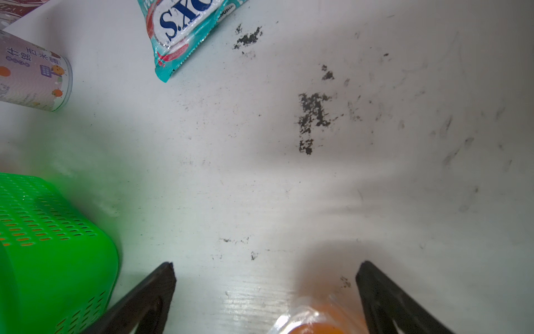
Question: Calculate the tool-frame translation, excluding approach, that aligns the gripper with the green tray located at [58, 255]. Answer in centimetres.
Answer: 18.4cm left, then 5.3cm down.

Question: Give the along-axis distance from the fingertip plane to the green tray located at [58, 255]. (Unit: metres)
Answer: 0.050m.

